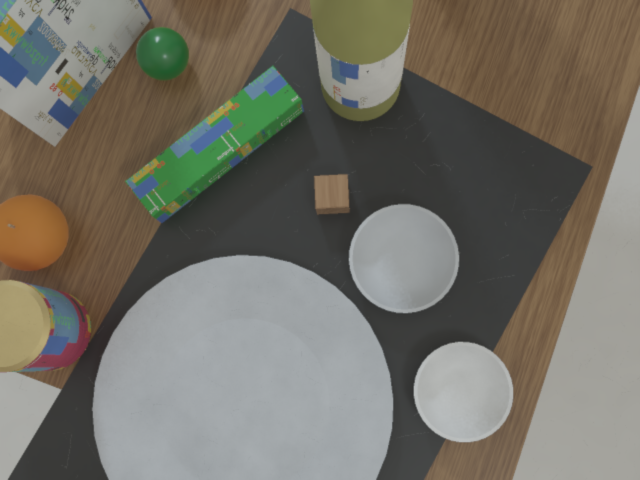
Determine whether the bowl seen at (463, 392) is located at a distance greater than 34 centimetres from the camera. yes
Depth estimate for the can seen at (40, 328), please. roughly 65.1 centimetres
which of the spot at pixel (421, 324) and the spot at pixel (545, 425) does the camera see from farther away the spot at pixel (545, 425)
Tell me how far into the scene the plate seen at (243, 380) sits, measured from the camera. roughly 74.3 centimetres
